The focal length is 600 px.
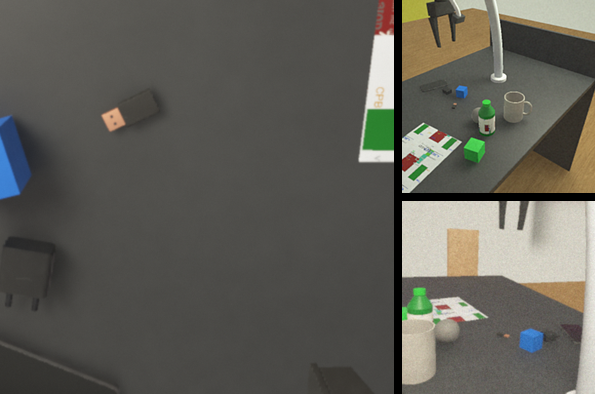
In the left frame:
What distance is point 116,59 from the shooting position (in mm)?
389

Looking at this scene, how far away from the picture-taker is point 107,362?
1.506 ft

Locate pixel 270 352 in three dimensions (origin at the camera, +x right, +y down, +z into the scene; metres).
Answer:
(0.057, 0.121, 0.469)

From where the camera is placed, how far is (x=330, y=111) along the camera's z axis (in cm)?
41.4

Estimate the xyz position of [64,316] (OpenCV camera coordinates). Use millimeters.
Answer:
(-99, 90, 443)

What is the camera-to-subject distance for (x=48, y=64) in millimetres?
386

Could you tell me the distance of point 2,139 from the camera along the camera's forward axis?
358 millimetres

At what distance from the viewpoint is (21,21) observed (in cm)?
37.6

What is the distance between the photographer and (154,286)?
17.42 inches

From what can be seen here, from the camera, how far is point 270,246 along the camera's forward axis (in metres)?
0.441

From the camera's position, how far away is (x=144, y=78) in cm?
39.5
